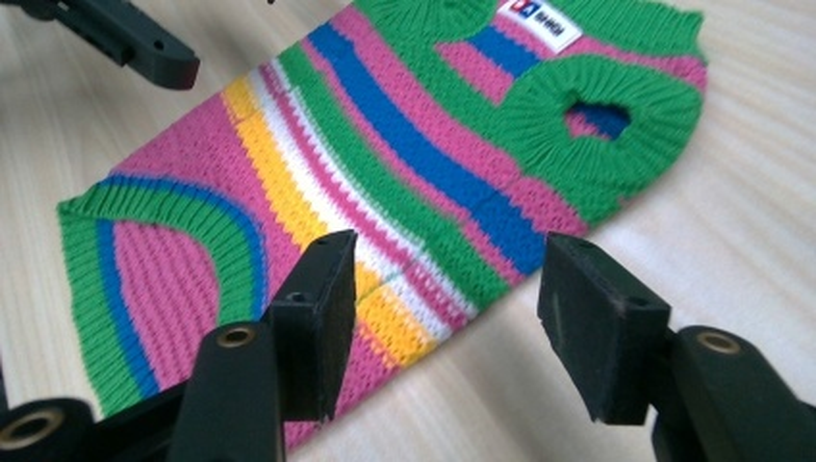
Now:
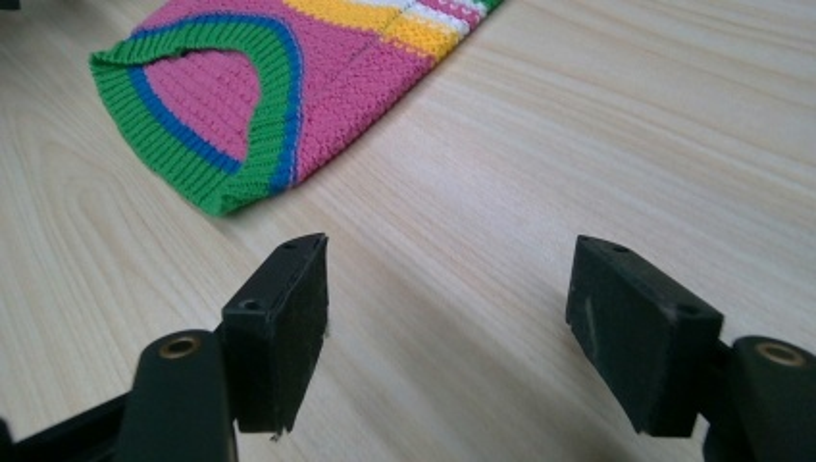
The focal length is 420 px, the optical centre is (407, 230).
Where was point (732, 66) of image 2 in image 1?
out of view
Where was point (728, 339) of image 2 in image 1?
on the gripper
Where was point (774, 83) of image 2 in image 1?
out of view
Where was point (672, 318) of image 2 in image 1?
on the gripper
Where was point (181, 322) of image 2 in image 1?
out of view
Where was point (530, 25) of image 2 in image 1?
[720, 274]
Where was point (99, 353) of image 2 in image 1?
out of view
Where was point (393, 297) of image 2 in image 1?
out of view
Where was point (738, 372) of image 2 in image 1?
on the gripper
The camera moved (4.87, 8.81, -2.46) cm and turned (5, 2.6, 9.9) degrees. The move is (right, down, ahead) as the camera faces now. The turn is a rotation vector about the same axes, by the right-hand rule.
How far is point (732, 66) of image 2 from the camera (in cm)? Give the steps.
Match in image 1: out of view, so can't triangulate
Depth ≈ 13.2 cm
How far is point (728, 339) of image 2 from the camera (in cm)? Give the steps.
Match in image 1: it moves with the camera, so can't triangulate
Depth ≈ 10.1 cm
